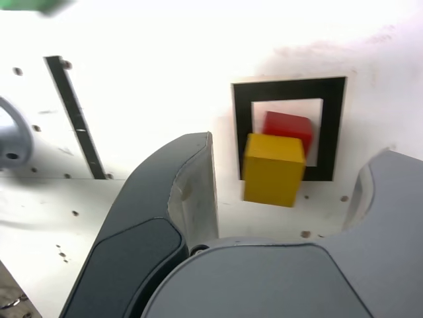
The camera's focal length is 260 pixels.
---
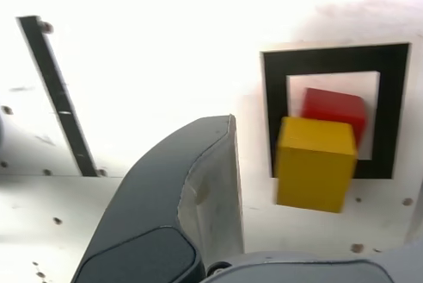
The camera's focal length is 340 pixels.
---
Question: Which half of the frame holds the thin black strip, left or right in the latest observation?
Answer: Left

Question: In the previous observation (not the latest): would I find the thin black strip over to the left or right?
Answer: Left

